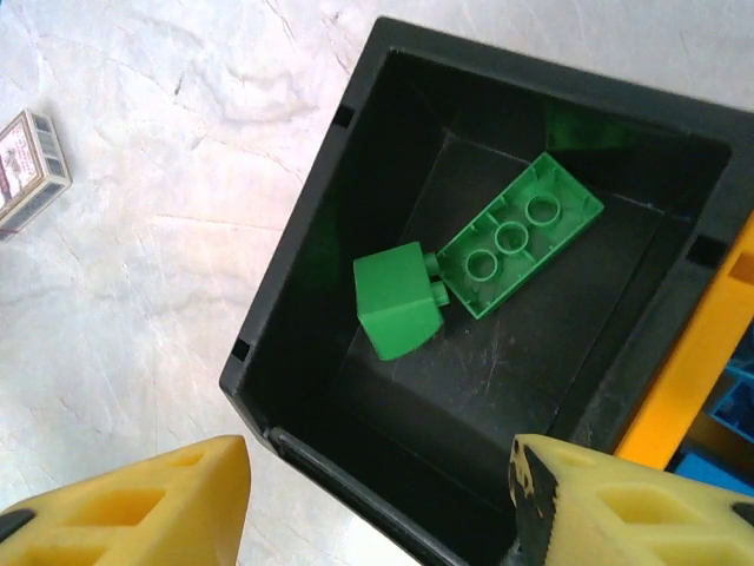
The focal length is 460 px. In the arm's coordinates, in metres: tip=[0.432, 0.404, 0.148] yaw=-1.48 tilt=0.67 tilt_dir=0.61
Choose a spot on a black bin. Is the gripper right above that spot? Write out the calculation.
Black bin: at (295, 265)
Going straight down, the gripper lands at: (479, 389)
Offset right in the picture ≈ -0.050 m
Offset up in the picture ≈ 0.050 m
Picture right, in the arm's axes = (cos(yaw), sin(yaw)) = (cos(-1.48), sin(-1.48)) = (0.091, -0.996)
Picture up, in the arm's axes = (-sin(yaw), cos(yaw)) = (0.996, 0.091)
Move = offset right · picture right + offset up · picture up = -0.050 · (0.091, -0.996) + 0.050 · (0.996, 0.091) = (0.045, 0.054) m
Target = tip + move = (0.432, 0.404) + (0.045, 0.054) = (0.477, 0.458) m
Length of the move = √(0.045² + 0.054²) = 0.070 m
Lined up (within 0.02 m)? 0.070 ≥ 0.02, so no
